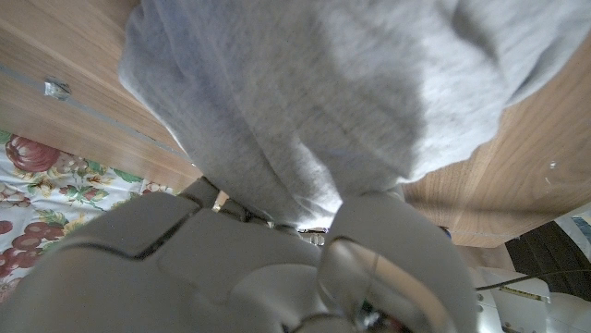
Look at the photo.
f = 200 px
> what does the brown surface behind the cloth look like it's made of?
wood or wood laminate
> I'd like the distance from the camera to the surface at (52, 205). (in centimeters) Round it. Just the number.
38
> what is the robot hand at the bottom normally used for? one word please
grasping
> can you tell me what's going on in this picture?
a grey robot hand is holding a light grey piece of fabric in front of a wood-look surface, with a fruit-patterned cloth off to the left.
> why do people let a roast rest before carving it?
resting lets the juices settle back into the meat so less runs out when you cut it.
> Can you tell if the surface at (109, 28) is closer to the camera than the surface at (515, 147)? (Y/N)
Y
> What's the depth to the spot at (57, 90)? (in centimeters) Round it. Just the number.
19
